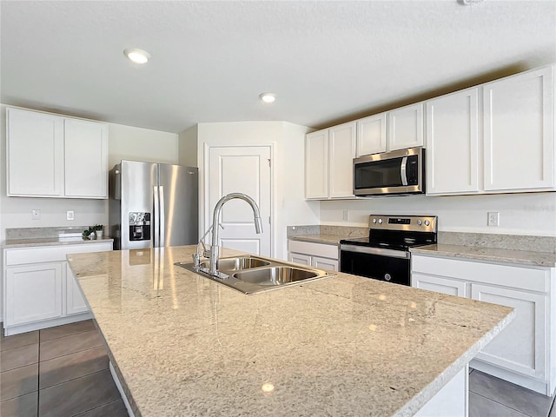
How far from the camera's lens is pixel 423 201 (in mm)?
3025

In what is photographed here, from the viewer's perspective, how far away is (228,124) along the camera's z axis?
3.69 m

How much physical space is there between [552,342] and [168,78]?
10.8 feet

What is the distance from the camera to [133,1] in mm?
1572

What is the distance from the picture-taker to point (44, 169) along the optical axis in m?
3.11

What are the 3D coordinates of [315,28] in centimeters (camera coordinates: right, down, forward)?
(22, -106, 180)

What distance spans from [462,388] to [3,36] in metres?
2.93

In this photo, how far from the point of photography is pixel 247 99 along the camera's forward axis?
295cm

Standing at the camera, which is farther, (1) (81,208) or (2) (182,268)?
(1) (81,208)

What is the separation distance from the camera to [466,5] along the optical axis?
158cm

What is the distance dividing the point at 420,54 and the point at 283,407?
232 cm

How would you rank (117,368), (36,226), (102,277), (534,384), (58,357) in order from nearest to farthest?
(117,368) < (102,277) < (534,384) < (58,357) < (36,226)

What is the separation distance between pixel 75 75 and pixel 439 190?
3.09 m

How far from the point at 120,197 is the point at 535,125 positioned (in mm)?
3611

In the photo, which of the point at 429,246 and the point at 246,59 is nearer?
the point at 246,59

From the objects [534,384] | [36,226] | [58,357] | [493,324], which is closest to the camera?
[493,324]

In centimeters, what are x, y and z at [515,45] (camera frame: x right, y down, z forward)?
(152, -104, 196)

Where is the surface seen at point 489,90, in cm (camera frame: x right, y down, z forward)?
(156, -87, 227)

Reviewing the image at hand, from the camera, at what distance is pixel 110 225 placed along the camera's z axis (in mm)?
3652

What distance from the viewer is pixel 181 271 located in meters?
1.54

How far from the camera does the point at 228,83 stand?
8.51ft

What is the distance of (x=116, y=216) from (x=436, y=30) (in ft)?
10.9

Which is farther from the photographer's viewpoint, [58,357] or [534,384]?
[58,357]
